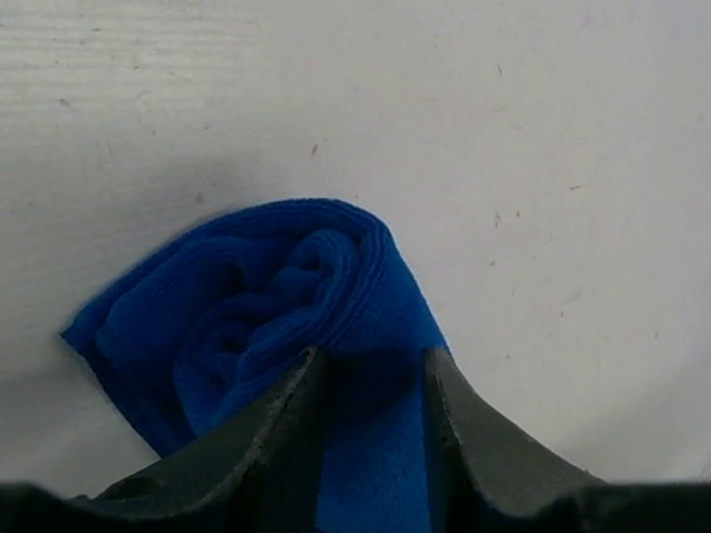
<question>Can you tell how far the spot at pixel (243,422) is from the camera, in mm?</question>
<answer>99 mm</answer>
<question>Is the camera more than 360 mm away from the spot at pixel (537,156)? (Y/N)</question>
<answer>N</answer>
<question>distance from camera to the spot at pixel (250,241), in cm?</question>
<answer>17.8 cm</answer>
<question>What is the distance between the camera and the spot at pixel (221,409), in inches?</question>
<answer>6.3 in</answer>
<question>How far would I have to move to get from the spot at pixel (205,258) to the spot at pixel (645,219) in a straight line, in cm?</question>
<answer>28.4 cm</answer>
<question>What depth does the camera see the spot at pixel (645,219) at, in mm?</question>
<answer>356 mm</answer>
